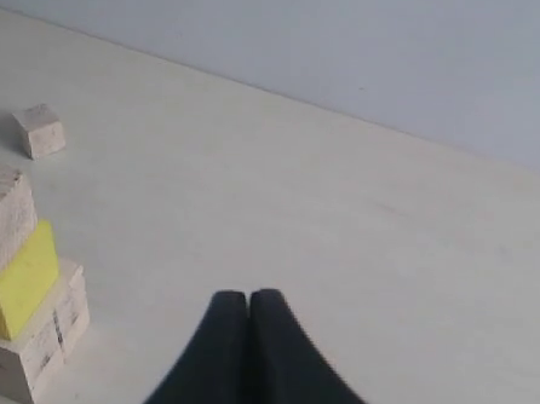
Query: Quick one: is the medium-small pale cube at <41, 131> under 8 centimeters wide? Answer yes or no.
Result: Yes
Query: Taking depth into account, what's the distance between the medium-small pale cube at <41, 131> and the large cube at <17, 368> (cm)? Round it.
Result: 30 centimeters
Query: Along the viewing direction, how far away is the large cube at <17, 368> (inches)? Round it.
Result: 16 inches
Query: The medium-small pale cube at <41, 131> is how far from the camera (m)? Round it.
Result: 0.64 meters
